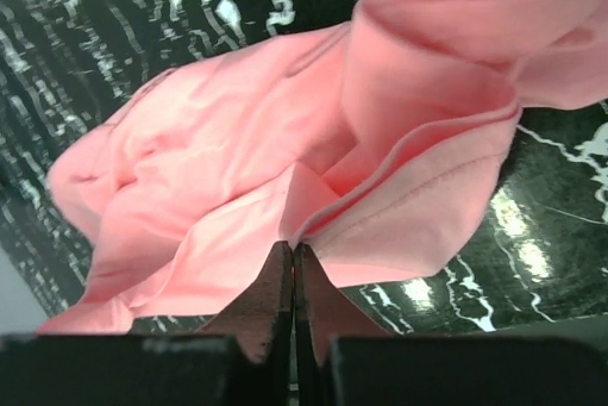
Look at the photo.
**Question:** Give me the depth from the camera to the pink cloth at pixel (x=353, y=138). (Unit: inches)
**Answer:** 10.8 inches

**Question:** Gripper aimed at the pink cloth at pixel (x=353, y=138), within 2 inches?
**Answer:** no

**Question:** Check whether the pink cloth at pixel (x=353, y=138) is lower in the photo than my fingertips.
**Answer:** no

